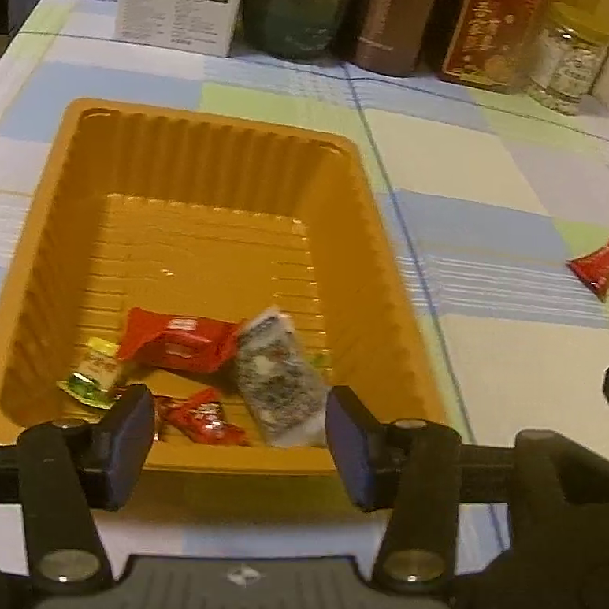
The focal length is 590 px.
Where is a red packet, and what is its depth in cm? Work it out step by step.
Position in the image: (159, 340)
Edge pixels: (124, 334), (234, 350)
Size in the image = sqrt((234 - 124)^2 + (350 - 334)^2) = 111 px
Real size ≈ 6.3 cm
Distance from the camera = focal length * real size / size in the image = 590 * 6.3 / 111 = 33.5 cm
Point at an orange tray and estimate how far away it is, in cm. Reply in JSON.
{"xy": [172, 213], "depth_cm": 43.2}
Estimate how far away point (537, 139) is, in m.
0.658
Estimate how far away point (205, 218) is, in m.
0.436
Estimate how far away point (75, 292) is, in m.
0.346
